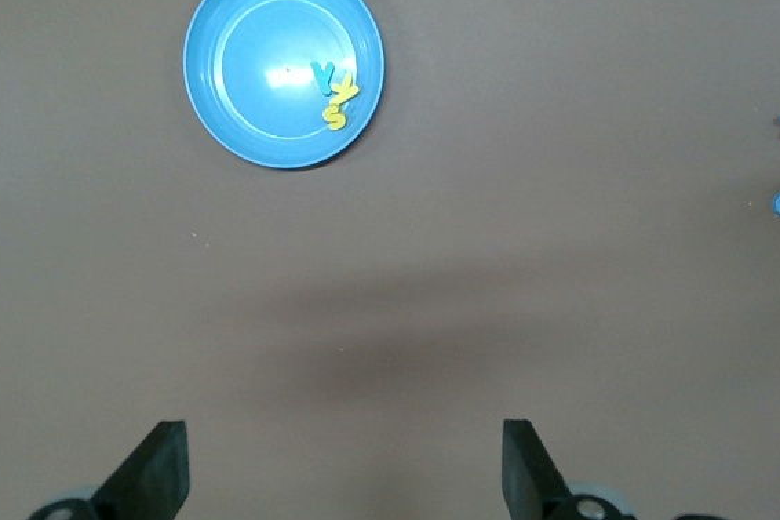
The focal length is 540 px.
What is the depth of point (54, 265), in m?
0.587
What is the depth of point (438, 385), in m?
0.592
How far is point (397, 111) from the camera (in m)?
0.549
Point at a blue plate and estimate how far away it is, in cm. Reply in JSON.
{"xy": [283, 15], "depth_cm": 53.1}
